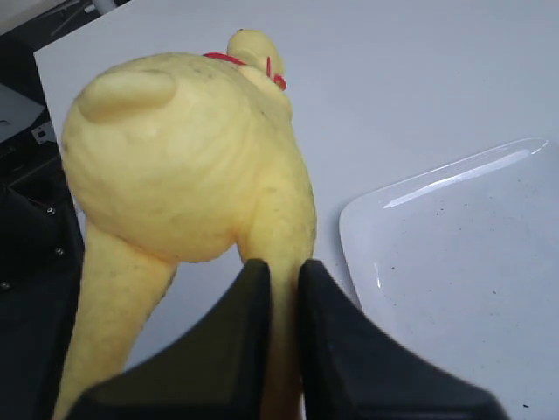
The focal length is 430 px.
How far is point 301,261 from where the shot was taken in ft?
0.40

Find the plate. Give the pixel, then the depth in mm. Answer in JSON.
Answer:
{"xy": [463, 272], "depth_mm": 386}

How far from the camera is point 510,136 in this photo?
1.519ft

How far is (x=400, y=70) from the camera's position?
1.838ft

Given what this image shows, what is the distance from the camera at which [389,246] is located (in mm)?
418

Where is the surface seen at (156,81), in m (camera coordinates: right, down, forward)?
(-0.031, -0.029, 0.112)

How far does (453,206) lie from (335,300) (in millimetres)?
371

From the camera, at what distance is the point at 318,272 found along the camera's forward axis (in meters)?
0.11

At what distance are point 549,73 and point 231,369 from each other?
0.56 meters

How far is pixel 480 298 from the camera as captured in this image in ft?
1.21

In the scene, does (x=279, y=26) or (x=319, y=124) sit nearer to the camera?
(x=319, y=124)

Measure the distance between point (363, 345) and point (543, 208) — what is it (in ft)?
1.33

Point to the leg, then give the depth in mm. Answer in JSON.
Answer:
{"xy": [284, 254], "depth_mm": 118}

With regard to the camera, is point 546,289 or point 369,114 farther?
point 369,114

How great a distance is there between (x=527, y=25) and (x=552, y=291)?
36.2 cm

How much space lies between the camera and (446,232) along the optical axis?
16.23 inches

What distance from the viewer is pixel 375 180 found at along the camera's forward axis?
1.549 ft

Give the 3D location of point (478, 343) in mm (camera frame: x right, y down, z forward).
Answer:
(161, 121, 350)
